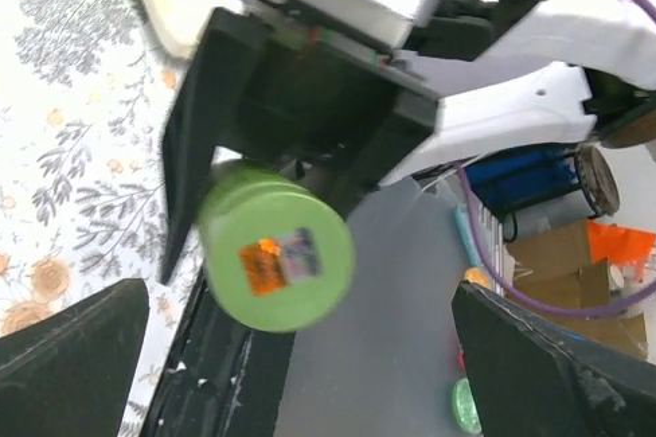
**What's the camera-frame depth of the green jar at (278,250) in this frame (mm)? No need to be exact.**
178 millimeters

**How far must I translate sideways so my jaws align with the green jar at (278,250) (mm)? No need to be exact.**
left 8 millimeters

